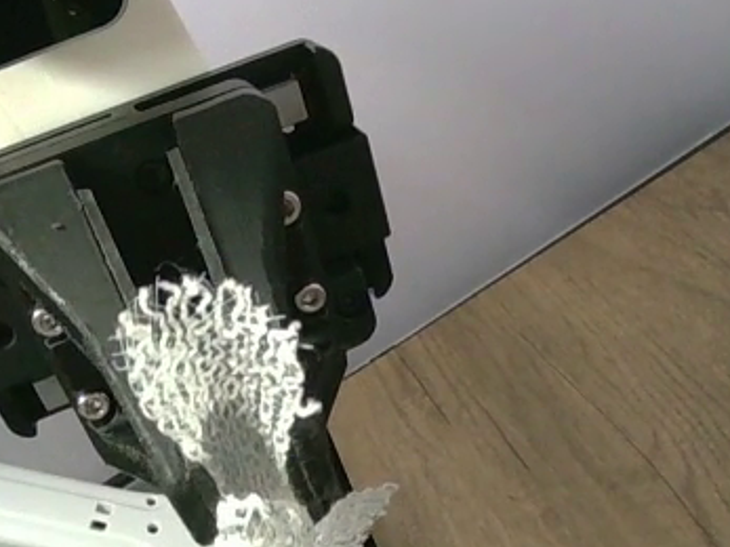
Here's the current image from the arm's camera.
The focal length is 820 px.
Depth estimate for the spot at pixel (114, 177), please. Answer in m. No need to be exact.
Roughly 0.16 m.
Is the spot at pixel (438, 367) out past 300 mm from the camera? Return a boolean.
True
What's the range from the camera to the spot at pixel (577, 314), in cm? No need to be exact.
Roughly 65 cm.
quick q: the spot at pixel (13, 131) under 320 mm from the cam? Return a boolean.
True
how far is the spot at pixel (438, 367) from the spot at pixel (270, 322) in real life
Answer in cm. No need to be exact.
Roughly 59 cm.
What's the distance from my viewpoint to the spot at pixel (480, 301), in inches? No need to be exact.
Roughly 28 in.
